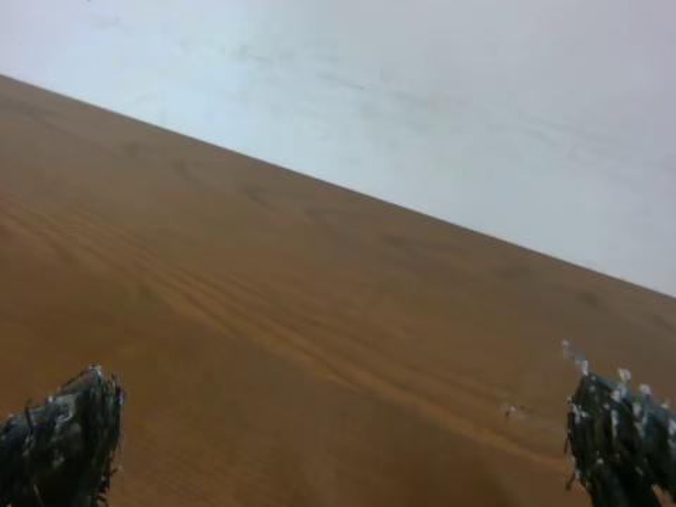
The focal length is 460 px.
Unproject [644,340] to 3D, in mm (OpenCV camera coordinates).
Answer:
(307, 87, 457)

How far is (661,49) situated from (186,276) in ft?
1.71

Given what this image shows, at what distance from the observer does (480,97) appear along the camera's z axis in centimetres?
54.1

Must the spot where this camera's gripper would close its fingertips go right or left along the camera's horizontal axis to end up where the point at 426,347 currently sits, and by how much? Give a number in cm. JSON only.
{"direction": "right", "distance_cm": 7.5}

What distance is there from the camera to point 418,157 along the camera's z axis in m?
0.60

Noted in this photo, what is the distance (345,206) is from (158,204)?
0.752 feet

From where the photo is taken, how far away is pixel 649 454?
6.9 centimetres

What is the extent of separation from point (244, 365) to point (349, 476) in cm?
10.9

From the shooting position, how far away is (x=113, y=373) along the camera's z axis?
0.988ft

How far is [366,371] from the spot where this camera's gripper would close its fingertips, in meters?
0.26

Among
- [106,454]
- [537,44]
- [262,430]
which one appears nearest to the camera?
[106,454]

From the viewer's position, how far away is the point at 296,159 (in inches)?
26.09

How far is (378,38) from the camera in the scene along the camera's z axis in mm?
556

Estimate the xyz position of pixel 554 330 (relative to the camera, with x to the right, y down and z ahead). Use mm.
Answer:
(209, 74, 442)

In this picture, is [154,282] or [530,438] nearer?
[530,438]

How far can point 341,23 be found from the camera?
564 mm

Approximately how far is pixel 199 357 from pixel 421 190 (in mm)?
388

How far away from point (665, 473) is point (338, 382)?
278mm

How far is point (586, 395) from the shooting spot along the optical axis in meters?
0.09

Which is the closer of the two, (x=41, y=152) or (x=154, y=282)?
(x=154, y=282)

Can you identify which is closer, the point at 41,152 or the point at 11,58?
the point at 41,152

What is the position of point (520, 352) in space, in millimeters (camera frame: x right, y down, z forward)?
(160, 87, 402)

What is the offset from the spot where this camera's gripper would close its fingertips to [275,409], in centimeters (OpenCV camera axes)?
(-4.0, 6.9, 20.8)

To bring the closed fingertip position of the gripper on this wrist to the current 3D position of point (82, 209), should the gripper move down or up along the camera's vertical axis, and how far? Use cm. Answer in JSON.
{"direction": "up", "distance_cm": 8.1}

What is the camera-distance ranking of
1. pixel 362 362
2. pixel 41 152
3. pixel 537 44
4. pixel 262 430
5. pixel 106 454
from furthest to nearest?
1. pixel 41 152
2. pixel 537 44
3. pixel 362 362
4. pixel 262 430
5. pixel 106 454

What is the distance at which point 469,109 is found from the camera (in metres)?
0.55

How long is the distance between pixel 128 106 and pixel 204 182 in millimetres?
272
